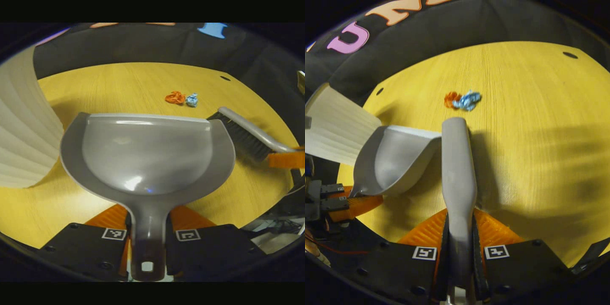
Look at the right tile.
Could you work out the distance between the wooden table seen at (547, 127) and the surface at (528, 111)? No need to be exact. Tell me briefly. About 5 centimeters apart.
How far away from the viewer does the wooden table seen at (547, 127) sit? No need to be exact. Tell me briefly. 18 centimeters.
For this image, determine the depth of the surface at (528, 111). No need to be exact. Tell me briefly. Depth: 20 centimeters.
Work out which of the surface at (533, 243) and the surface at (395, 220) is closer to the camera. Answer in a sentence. It's the surface at (533, 243).
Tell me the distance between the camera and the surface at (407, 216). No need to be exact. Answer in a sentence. I'd estimate 22 centimeters.
